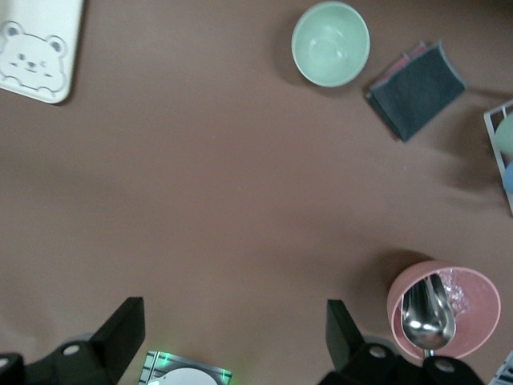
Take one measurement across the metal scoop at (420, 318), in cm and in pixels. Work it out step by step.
Physical span ≈ 9.8 cm
Opposite edges: (402, 327), (451, 306)
Apparent span = √((451 - 402)² + (327 - 306)²) = 53 px
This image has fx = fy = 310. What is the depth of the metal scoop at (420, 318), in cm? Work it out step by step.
Depth = focal length × physical span / apparent span = 310 × 9.8 / 53 = 57.3 cm
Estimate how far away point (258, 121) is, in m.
0.56
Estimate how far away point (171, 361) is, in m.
0.68
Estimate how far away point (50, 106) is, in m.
0.55
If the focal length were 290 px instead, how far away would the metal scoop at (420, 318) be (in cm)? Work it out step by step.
Depth = focal length × physical span / apparent span = 290 × 9.8 / 53 = 53.6 cm
